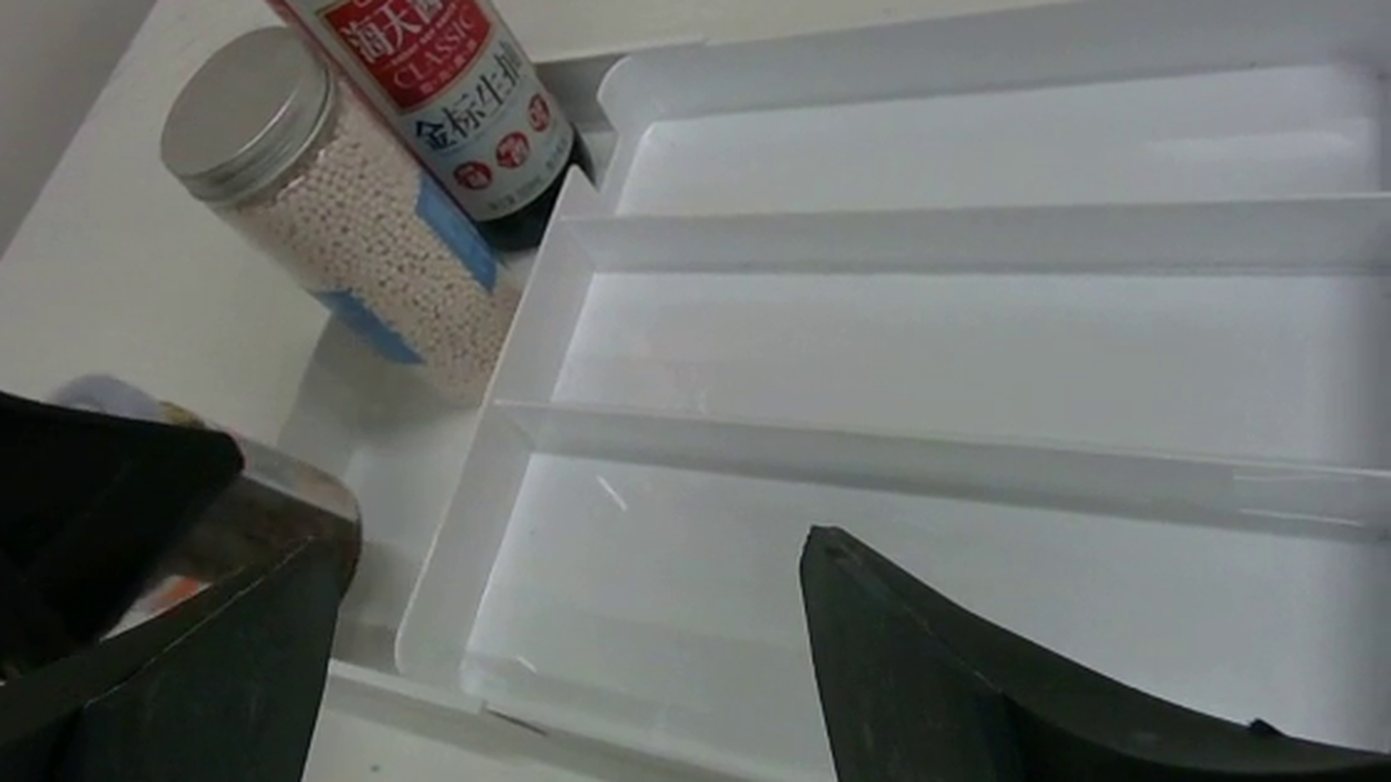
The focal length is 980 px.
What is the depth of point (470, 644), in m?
0.341
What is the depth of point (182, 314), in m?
0.526
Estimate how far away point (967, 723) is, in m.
0.082
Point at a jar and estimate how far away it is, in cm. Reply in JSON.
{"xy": [267, 140], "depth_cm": 27.9}
